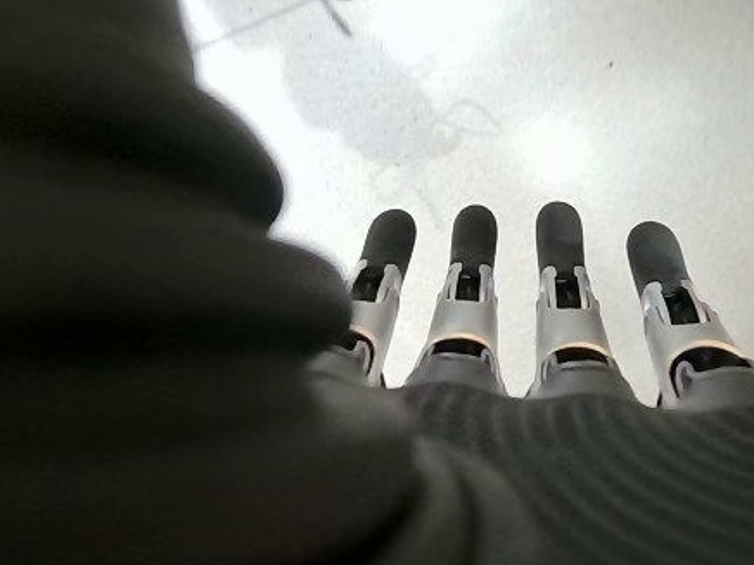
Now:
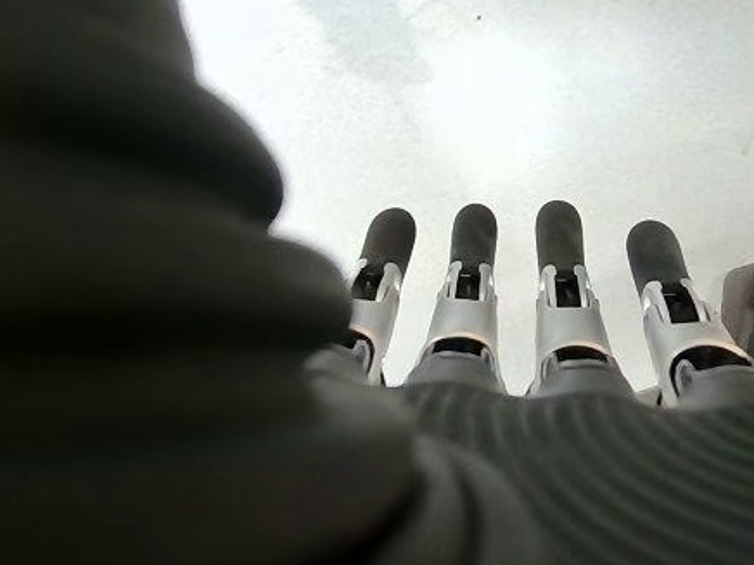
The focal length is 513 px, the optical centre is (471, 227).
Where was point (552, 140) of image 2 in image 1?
[686, 183]
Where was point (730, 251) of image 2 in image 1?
out of view
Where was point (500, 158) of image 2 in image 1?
[631, 206]
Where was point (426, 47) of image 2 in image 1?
[554, 95]
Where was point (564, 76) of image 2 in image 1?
[699, 114]
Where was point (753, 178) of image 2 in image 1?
out of view
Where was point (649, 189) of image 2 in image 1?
out of view
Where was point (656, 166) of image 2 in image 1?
out of view
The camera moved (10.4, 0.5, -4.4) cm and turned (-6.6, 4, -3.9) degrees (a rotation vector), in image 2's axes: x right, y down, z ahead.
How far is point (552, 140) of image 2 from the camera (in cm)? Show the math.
Same point in image 1: (686, 183)
Lens distortion: small
With the camera's turn undone = (686, 183) rotated by (6.6, -4, 3.9) degrees = (652, 138)
Disparity in x = 652 - 552 = 100 px
Pixels from centre = 652 - 471 = 181 px
Depth = (focal length * move right - pixels from centre * move ahead) / disparity = (513 * 10.4 - 181 * (-4.4)) / 100 = (5335.2 - (-796.4)) / 100 = 6131.6 / 100 = 61.3 cm
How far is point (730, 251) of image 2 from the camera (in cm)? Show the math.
Same point in image 1: out of view, so can't triangulate
Depth by eye ~ 75.7 cm
